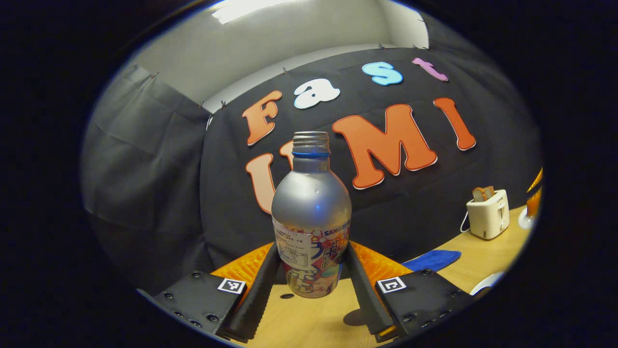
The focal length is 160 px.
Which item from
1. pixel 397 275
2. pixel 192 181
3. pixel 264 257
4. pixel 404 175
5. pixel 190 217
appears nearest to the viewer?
pixel 397 275

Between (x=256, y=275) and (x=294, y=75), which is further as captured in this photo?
(x=294, y=75)

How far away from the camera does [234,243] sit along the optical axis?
57.1 cm

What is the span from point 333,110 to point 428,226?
663 millimetres

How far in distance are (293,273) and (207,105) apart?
2.08 m

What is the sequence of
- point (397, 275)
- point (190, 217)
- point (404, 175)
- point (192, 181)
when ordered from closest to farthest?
point (397, 275)
point (404, 175)
point (190, 217)
point (192, 181)

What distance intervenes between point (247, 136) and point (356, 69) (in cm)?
77.8

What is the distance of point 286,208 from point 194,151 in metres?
1.12

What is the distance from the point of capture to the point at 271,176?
2.053 feet

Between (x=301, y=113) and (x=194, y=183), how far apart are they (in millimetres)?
751

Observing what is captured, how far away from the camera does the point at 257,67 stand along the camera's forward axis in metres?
1.33

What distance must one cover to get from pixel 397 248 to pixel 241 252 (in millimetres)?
629

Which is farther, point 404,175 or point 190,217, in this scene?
point 190,217

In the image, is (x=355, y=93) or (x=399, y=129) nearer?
(x=399, y=129)

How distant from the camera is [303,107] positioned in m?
0.70

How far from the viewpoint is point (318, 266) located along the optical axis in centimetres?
10.3

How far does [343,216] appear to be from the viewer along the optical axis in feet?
0.32

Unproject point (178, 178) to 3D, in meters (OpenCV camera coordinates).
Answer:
(-0.740, 0.012, 0.649)

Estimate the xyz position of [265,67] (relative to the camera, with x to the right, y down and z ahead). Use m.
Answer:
(-0.507, -1.435, 1.317)

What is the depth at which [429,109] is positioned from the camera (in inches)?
18.12

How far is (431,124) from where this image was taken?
45.6 centimetres

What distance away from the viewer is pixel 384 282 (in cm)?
6.3

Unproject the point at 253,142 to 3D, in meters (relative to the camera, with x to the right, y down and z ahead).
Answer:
(-0.290, -0.203, 0.750)
